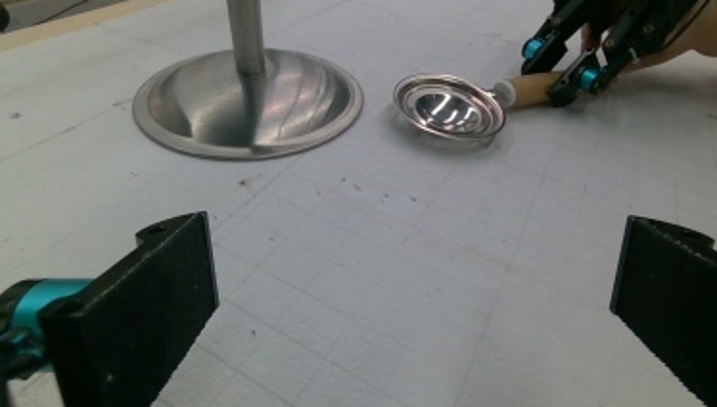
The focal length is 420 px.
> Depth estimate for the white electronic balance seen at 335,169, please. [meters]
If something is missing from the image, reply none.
none
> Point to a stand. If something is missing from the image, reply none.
248,98
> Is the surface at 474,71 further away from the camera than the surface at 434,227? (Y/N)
Y
